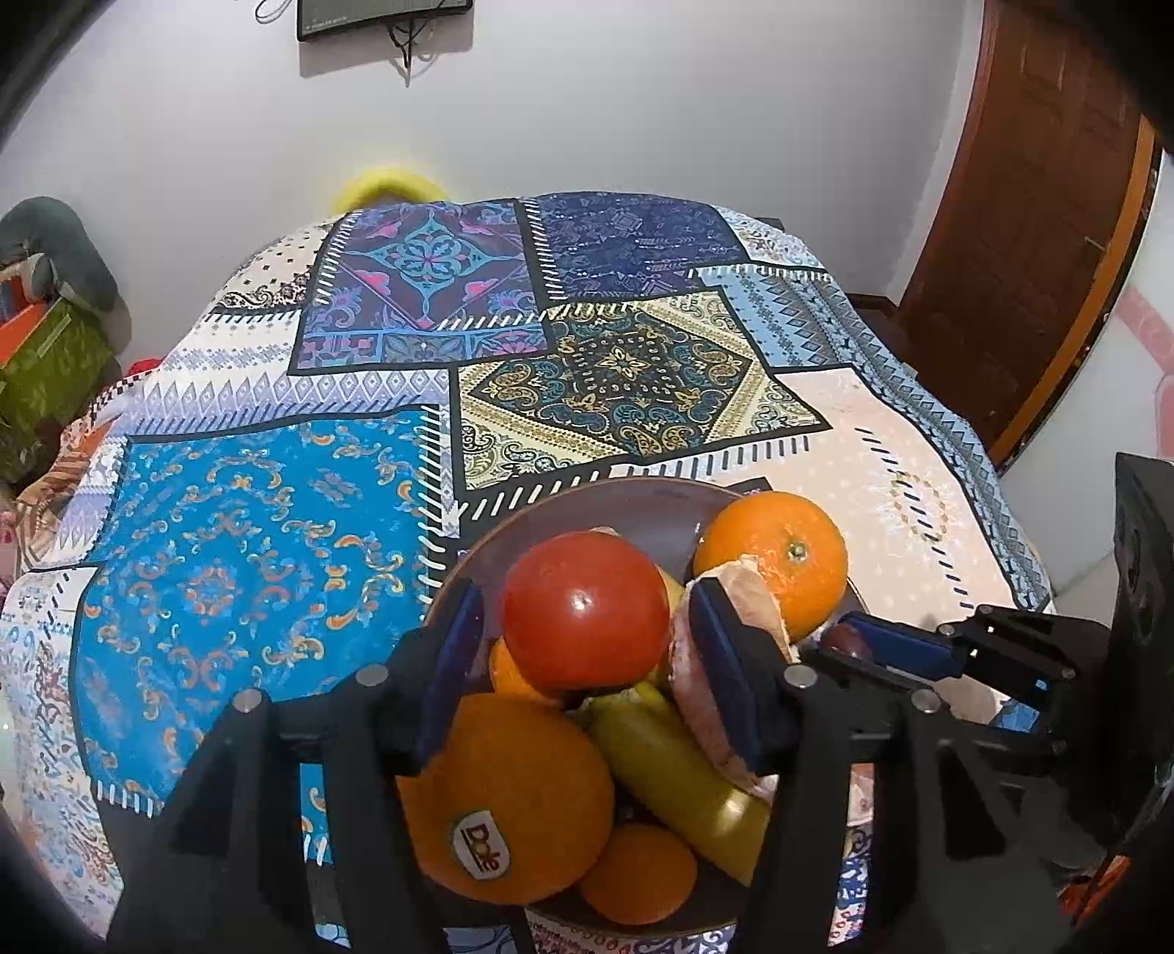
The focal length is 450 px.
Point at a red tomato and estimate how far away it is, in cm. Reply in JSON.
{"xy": [588, 613], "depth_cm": 10.8}
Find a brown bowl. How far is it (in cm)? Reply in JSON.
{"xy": [624, 492], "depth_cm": 20.4}
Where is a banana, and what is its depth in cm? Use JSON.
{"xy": [676, 778], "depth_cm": 11.2}
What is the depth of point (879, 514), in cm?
22.8
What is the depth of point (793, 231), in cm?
133.3
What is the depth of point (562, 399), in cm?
28.6
